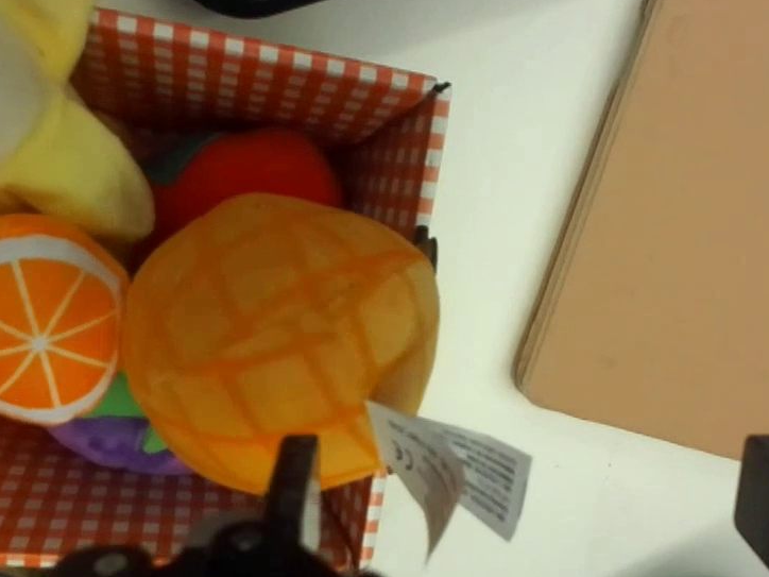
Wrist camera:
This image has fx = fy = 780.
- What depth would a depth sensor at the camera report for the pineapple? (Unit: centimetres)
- 17.9 centimeters
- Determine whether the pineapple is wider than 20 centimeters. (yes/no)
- no
